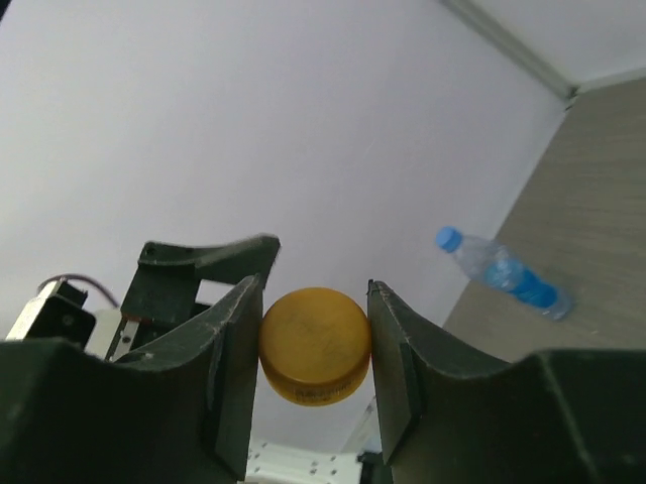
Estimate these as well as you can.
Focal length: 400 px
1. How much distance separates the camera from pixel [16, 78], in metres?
0.64 metres.
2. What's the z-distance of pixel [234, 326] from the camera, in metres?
0.10 metres.
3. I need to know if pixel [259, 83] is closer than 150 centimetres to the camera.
Yes.
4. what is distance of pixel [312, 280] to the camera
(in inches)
32 inches.
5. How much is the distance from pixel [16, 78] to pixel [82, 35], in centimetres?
13 centimetres.
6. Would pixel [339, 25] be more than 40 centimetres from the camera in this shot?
Yes.
